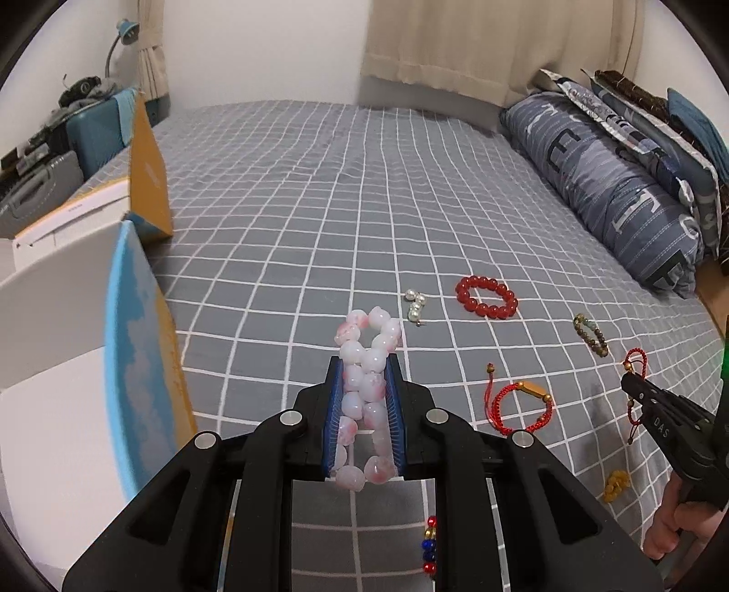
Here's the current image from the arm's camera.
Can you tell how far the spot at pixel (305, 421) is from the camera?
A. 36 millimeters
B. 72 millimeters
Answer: B
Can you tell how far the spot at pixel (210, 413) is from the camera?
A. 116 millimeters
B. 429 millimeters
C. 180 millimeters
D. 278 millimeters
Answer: C
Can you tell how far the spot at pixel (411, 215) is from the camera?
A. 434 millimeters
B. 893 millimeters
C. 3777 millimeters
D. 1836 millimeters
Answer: A
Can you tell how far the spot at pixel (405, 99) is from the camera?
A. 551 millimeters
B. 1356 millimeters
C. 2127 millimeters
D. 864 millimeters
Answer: D
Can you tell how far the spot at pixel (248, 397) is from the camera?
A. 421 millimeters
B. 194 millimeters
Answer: B
